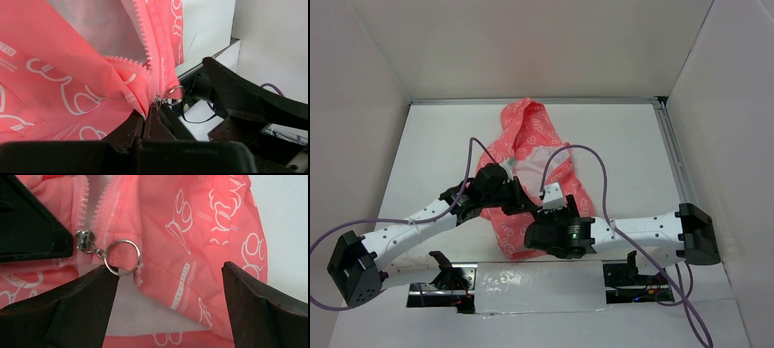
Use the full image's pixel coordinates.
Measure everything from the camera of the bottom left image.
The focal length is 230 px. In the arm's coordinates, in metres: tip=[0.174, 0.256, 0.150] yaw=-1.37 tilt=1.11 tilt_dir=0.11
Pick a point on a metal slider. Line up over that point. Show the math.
Metal slider: pixel (84, 240)
Spot straight below the gripper: (161, 273)
Error right in the image: about -0.052 m
Error up in the image: about 0.012 m
Image right, in the arm's axes = (cos(yaw), sin(yaw)) = (cos(-1.37), sin(-1.37)) = (0.199, -0.980)
Image up, in the arm's axes = (-sin(yaw), cos(yaw)) = (0.980, 0.199)
Move = error right * image right + error up * image up = -0.052 * (0.199, -0.980) + 0.012 * (0.980, 0.199) = (0.001, 0.053) m
Target = tip + move = (0.174, 0.256) + (0.001, 0.053) = (0.175, 0.309) m
Distance to move = sqrt(0.001^2 + 0.053^2) = 0.053 m
Already lined up (within 0.02 m)? 0.053 >= 0.02, so no
